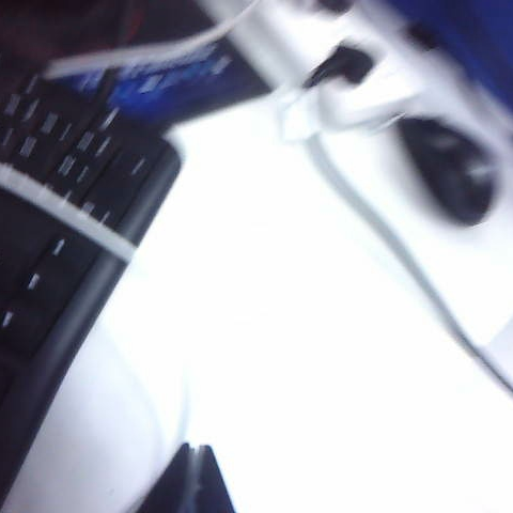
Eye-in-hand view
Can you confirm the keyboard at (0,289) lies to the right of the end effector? No.
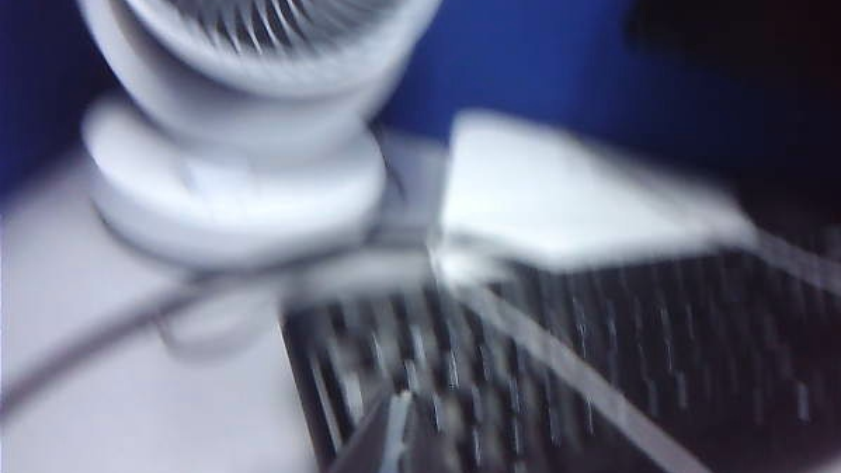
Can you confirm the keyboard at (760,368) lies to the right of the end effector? Yes.
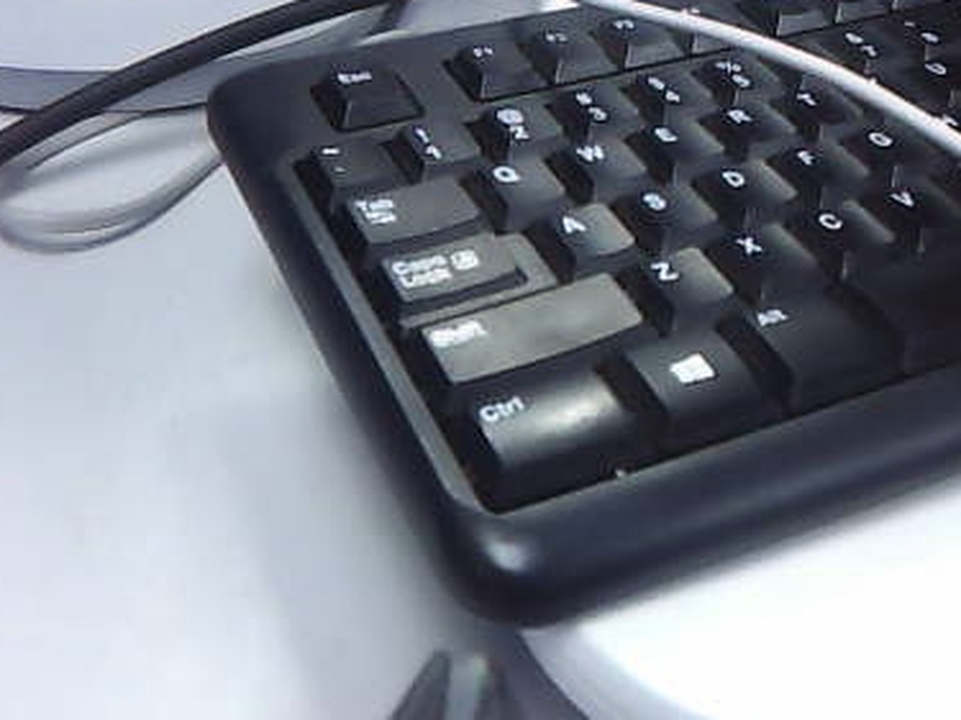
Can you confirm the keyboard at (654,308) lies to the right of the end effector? Yes.
